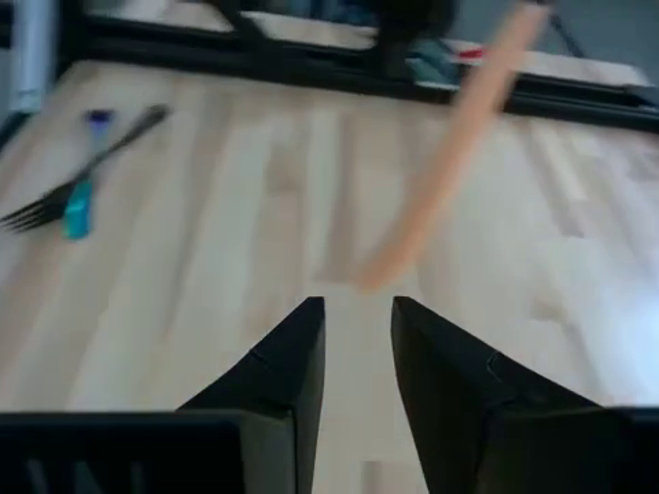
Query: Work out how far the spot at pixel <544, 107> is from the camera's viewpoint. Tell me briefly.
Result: 548 millimetres, roughly.
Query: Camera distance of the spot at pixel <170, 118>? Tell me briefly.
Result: Depth: 453 millimetres.
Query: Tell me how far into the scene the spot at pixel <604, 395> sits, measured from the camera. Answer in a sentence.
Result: The spot at pixel <604, 395> sits about 314 millimetres away.
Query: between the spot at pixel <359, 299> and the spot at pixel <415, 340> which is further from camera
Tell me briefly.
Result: Farther: the spot at pixel <359, 299>
